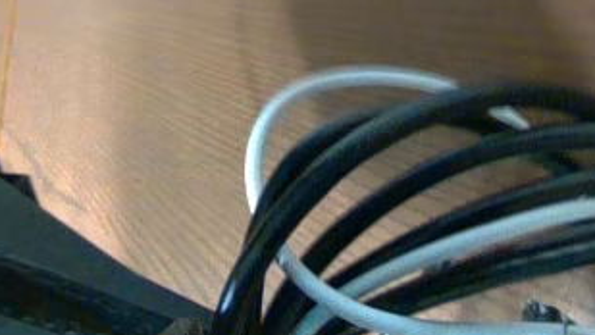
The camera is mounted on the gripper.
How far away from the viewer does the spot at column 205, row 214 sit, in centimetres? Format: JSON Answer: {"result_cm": 31.7}
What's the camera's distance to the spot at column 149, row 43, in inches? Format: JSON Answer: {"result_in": 16.1}
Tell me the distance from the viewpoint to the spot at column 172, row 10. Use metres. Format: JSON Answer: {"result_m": 0.377}
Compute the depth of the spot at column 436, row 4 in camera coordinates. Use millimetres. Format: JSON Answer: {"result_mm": 188}
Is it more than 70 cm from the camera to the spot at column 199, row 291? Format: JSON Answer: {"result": false}
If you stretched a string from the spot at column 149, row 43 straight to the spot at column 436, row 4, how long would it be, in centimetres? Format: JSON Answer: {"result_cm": 26.1}
